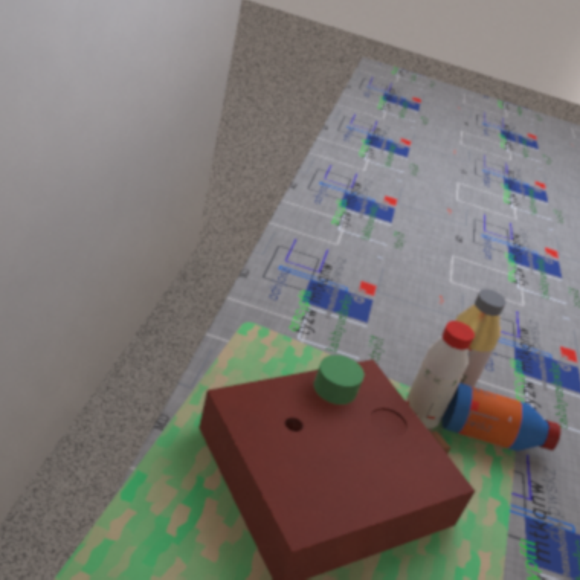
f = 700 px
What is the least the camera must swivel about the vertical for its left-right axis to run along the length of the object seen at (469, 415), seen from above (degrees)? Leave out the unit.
11
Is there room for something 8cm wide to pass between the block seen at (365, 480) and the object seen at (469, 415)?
No
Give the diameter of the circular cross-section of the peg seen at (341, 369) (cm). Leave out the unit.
4
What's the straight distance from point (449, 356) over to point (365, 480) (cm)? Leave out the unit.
16
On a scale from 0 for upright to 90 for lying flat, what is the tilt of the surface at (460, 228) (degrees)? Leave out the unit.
90
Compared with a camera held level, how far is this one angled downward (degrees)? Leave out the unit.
35
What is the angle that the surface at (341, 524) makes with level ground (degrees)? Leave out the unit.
0
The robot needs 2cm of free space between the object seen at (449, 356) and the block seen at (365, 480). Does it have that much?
Yes
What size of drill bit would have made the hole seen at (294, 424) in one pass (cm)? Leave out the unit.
2
